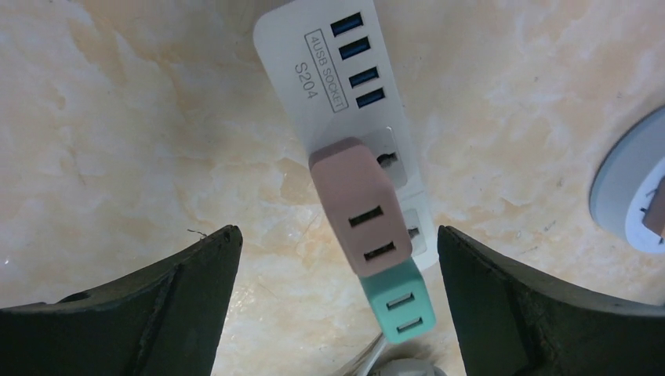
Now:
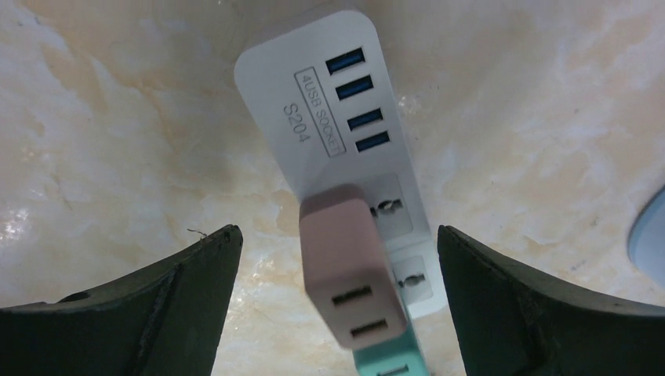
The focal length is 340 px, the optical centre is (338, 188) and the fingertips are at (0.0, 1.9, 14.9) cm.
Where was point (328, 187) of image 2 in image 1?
[333, 141]
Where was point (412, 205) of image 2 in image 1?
[406, 159]
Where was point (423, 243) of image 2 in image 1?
[416, 195]
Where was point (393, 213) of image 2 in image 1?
[389, 166]
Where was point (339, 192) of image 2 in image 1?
[344, 142]
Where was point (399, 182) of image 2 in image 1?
[394, 137]
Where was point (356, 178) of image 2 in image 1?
[357, 132]
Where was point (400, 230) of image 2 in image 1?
[396, 183]
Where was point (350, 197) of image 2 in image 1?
[355, 143]
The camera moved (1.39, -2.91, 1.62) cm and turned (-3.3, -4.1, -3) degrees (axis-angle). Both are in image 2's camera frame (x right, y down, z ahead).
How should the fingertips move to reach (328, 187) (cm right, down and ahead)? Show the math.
Same point in image 1: (333, 141)
Lens distortion: small
Corrected for the turn = (333, 141) rotated by (3.3, 4.1, 3) degrees = (360, 121)
Parallax in y = 121 - 187 = -66 px
Pixels from centre = 121 - 188 = -67 px
Depth = (focal length · move down - pixels from centre · move ahead) / parallax = (340 · (-2.91) - (-67) · 1.62) / (-66) = (-989.4 - (-108.54)) / (-66) = -880.86 / (-66) = 13.3 cm
Right of the camera = (x - centre x) · depth / focal length = (328 - 338) · 13.3 / 340 = -0.4 cm
Down from the camera = (y - centre y) · depth / focal length = (187 - 188) · 13.3 / 340 = 0.0 cm
From the fingertips = (right, down, depth) - fingertips = (-0.4, 0.0, 13.3) - (0.0, 1.9, 14.9) = (-0.4, -1.9, -1.6) cm
Would the fingertips close on that exact spot? no
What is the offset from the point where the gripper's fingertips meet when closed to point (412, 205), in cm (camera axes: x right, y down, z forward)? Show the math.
Same point in image 1: (406, 159)
Lens distortion: small
Corrected for the turn = (406, 159) rotated by (3.3, 4.1, 3) degrees = (434, 143)
Parallax in y = 143 - 205 = -62 px
Pixels from centre = 143 - 188 = -45 px
Depth = (focal length · move down - pixels from centre · move ahead) / parallax = (340 · (-2.91) - (-45) · 1.62) / (-62) = (-989.4 - (-72.9)) / (-62) = -916.5 / (-62) = 14.8 cm
Right of the camera = (x - centre x) · depth / focal length = (412 - 338) · 14.8 / 340 = 3.2 cm
Down from the camera = (y - centre y) · depth / focal length = (205 - 188) · 14.8 / 340 = 0.7 cm
From the fingertips = (right, down, depth) - fingertips = (3.2, 0.7, 14.8) - (0.0, 1.9, 14.9) = (3.2, -1.2, -0.1) cm
Would the fingertips close on that exact spot? maybe
